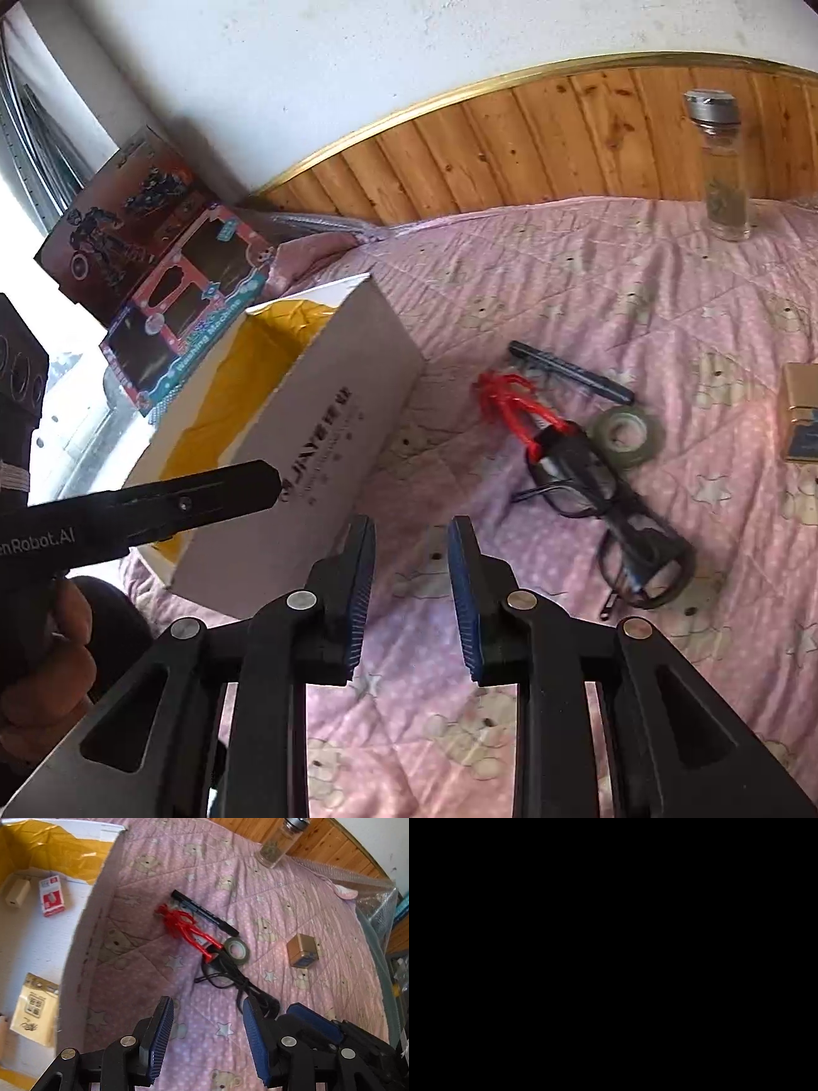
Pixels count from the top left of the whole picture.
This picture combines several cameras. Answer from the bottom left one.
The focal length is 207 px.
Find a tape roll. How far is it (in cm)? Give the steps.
Position in the image: (237, 950)
Edge pixels: (229, 937), (246, 962)
Span in the image = √((246 − 229)² + (962 − 937)²) = 30 px
Real span ≈ 5.0 cm
Distance from the camera = focal length × real span ÷ span in the image = 207 × 5.0 ÷ 30 = 34.5 cm
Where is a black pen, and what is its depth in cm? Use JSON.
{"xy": [202, 912], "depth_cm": 34.7}
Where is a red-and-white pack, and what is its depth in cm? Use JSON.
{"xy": [51, 895], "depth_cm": 24.0}
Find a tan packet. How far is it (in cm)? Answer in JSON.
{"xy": [37, 1009], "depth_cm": 16.4}
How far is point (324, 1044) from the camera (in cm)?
11.8
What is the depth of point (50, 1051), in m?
0.168
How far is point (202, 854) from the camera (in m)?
0.442
